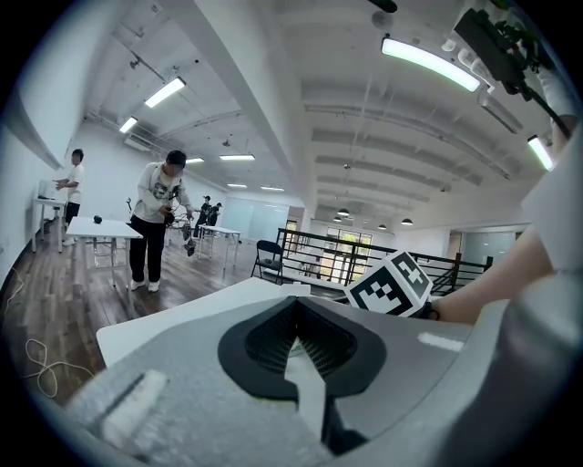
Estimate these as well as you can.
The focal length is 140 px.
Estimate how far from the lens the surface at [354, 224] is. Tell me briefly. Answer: The range from the camera to the surface at [354, 224] is 550.7 centimeters.
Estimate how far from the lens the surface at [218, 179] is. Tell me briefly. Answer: The range from the camera to the surface at [218, 179] is 525.5 centimeters.
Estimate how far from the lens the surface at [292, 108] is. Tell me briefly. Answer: The range from the camera to the surface at [292, 108] is 175.1 centimeters.
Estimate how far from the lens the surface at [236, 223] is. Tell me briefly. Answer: The range from the camera to the surface at [236, 223] is 557.9 centimeters.
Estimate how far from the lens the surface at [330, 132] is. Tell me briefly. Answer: The range from the camera to the surface at [330, 132] is 301.4 centimeters.
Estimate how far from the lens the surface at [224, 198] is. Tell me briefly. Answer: The range from the camera to the surface at [224, 198] is 563.5 centimeters.
